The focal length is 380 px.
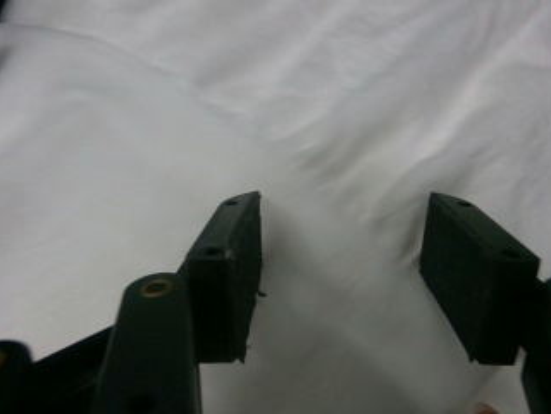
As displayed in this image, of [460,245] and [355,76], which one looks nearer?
[460,245]

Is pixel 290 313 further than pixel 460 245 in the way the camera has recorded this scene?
Yes

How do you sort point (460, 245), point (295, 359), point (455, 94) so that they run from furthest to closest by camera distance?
point (455, 94), point (295, 359), point (460, 245)

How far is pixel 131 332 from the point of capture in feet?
0.207

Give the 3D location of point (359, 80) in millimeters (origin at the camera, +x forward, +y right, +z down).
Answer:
(186, 43, -64)

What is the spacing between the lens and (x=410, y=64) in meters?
0.186

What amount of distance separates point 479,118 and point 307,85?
8.5 cm

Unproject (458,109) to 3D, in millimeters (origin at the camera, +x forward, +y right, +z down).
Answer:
(171, 88, -46)

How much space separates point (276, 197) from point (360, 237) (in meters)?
0.040

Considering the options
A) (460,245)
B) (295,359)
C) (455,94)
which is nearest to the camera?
(460,245)

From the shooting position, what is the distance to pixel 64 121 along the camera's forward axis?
194 millimetres

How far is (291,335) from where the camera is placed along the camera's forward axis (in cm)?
12.3

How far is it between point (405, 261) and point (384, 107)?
0.079 metres

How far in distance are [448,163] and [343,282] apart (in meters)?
0.072

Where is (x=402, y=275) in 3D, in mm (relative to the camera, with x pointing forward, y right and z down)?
(132, 46, 25)

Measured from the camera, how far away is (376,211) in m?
0.151

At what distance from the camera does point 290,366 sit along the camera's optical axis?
0.386 feet

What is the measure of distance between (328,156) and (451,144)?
0.183 feet

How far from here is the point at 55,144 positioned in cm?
18.9

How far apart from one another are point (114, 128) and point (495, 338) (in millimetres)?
180

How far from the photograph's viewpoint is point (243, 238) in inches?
3.57

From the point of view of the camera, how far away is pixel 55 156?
0.186 m
